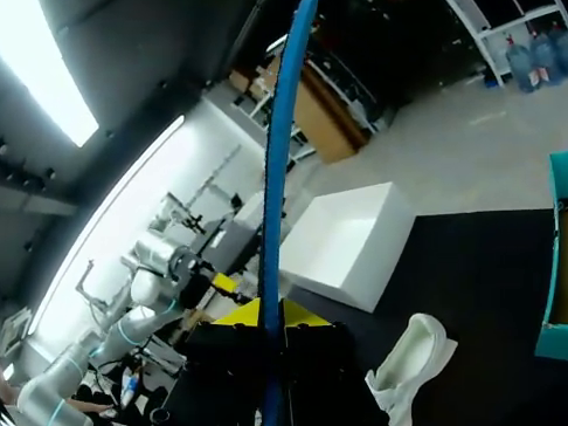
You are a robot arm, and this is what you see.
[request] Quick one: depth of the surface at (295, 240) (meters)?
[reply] Approx. 0.81 m
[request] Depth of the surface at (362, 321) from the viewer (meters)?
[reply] Approx. 0.55 m
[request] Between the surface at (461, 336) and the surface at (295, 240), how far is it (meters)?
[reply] Approx. 0.58 m
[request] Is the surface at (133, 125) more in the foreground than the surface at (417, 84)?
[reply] No
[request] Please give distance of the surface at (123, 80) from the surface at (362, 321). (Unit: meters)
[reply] Approx. 4.24 m
